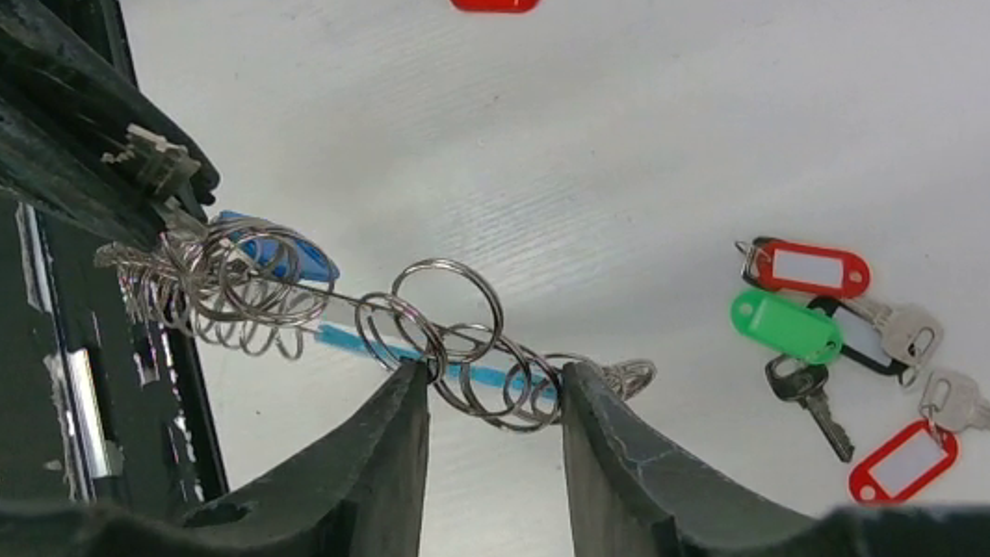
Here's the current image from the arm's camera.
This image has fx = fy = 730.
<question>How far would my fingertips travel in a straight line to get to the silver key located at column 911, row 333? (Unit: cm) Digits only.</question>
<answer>23.9</answer>
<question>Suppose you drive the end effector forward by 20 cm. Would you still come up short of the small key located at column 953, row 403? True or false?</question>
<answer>False</answer>
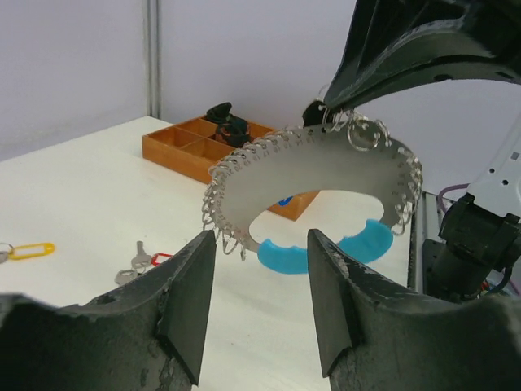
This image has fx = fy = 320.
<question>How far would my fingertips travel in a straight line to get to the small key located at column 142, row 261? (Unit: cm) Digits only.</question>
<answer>31.2</answer>
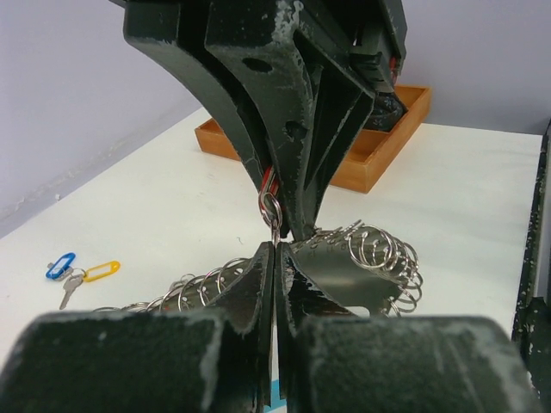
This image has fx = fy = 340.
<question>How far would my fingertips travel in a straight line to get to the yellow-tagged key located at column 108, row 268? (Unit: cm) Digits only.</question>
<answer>38.3</answer>
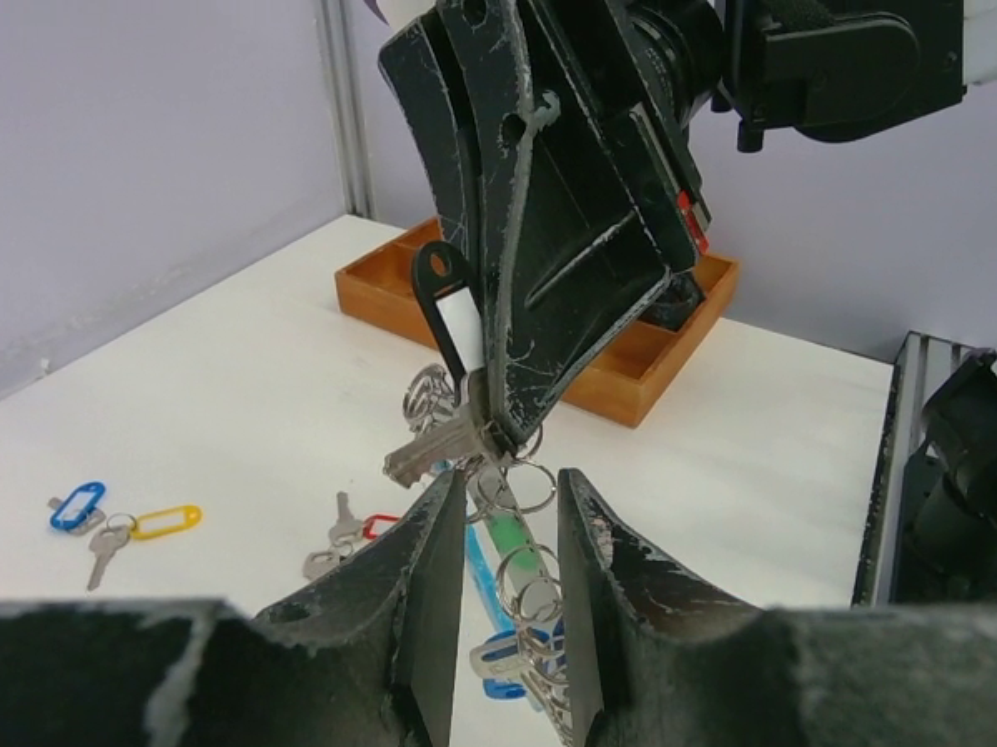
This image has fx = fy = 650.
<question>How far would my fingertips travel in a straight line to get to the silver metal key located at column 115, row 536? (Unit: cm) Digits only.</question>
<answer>43.1</answer>
